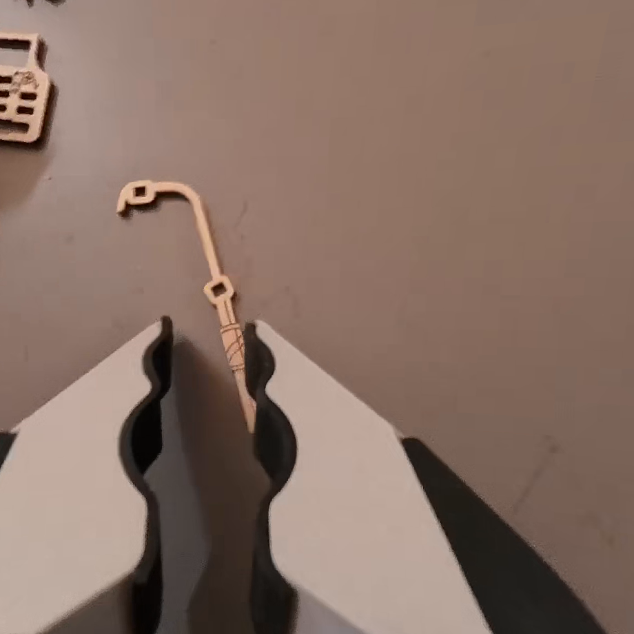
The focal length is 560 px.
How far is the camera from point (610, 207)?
0.548ft

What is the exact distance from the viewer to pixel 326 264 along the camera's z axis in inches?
6.33

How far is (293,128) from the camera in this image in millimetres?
168

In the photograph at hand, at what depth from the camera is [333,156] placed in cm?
16.7

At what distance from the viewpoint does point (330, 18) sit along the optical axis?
174mm

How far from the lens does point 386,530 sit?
3.05 inches

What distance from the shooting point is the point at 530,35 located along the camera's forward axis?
0.175 m

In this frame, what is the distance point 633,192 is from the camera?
0.551 ft

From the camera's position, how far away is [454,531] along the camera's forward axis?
7.9 cm
